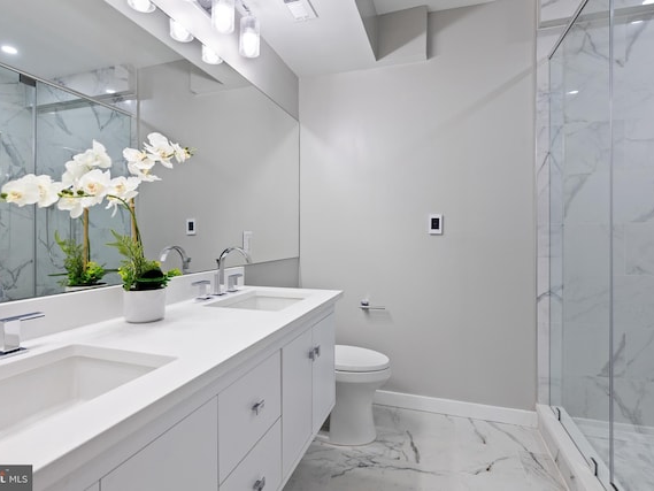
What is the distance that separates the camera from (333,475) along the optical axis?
5.78 ft

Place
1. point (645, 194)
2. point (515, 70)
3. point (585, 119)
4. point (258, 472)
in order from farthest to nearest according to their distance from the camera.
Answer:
point (515, 70), point (585, 119), point (645, 194), point (258, 472)

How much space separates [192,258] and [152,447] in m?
1.04

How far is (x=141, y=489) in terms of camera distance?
2.02ft

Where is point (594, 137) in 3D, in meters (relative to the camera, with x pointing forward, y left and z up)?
(1.80, -1.28, 0.52)

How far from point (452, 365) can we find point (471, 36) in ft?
6.73

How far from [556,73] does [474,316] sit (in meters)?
1.48

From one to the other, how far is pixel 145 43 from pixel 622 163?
1.98m

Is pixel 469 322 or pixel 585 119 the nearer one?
pixel 585 119

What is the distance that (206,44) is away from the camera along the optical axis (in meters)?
1.63

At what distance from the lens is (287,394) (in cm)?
122

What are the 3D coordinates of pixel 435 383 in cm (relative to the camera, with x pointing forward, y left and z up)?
(240, -69, -88)

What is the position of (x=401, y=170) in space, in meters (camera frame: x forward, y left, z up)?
(2.46, -0.49, 0.49)

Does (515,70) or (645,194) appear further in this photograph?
(515,70)

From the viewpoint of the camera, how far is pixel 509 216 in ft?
7.45

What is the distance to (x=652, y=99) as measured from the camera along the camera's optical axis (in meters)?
1.58

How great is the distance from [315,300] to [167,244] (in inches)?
24.9

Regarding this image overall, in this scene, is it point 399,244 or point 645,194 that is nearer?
point 645,194

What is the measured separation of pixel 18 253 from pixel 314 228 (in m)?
1.87

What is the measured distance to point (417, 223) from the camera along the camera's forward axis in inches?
95.5

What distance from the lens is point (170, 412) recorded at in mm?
676

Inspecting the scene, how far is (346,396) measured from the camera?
201cm

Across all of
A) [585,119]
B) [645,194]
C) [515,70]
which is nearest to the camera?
[645,194]
